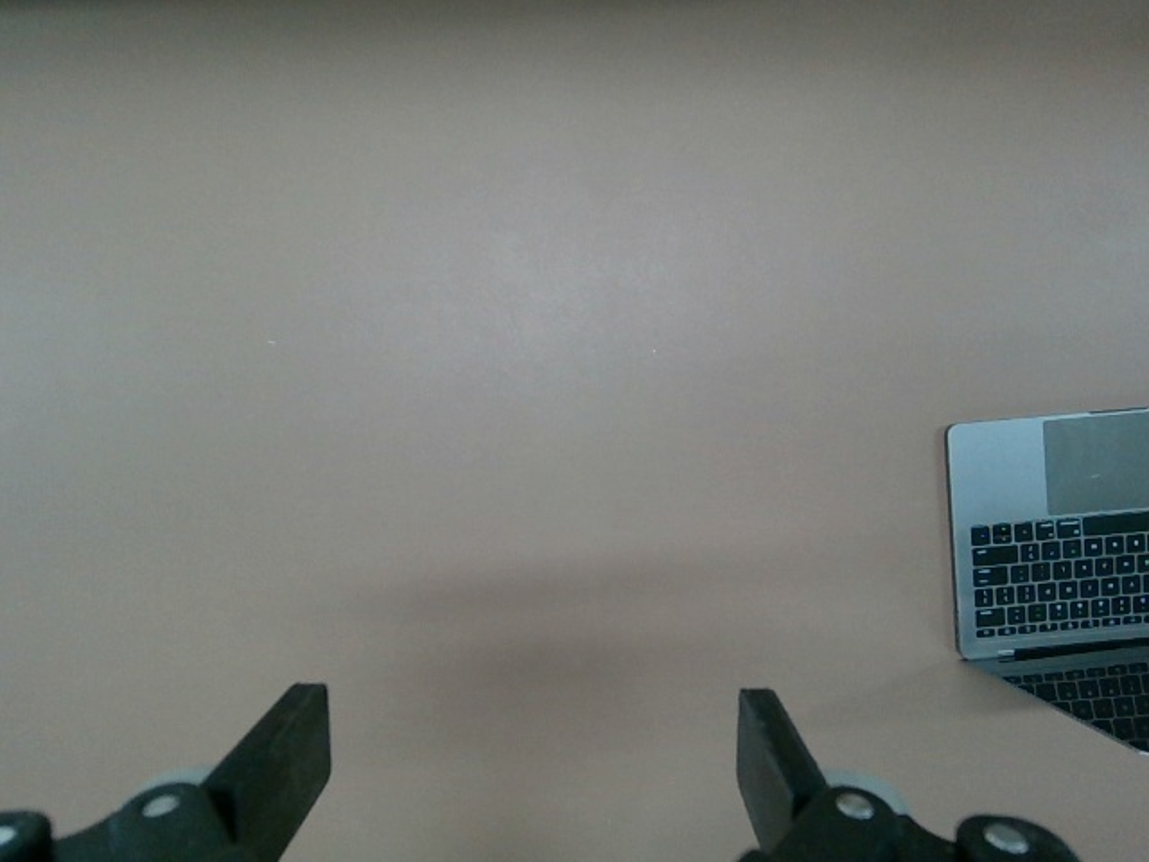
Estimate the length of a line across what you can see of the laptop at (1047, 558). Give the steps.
Real size ≈ 24.2 cm
Endpoints: (1047, 417), (1047, 701)
Size in pixels = 701 − 417 = 284 px
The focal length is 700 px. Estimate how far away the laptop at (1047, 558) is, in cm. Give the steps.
Depth = focal length × real size ÷ size in pixels = 700 × 24.2 ÷ 284 = 59.6 cm
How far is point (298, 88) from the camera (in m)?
0.586
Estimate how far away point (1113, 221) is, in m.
0.602
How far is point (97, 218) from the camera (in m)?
0.589
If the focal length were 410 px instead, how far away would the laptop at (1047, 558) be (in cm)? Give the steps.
Depth = focal length × real size ÷ size in pixels = 410 × 24.2 ÷ 284 = 34.9 cm
